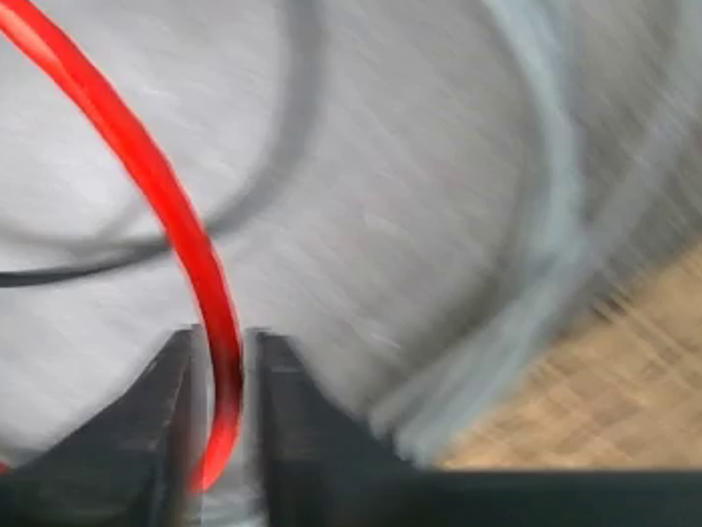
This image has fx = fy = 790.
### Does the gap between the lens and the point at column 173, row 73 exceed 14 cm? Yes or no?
Yes

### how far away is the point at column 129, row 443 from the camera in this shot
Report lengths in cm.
8.7 cm

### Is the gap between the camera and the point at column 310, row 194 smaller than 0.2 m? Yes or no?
No

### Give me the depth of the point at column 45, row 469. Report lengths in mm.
77 mm

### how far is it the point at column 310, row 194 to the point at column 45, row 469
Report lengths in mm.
221 mm

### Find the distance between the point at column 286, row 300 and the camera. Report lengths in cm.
31.2 cm

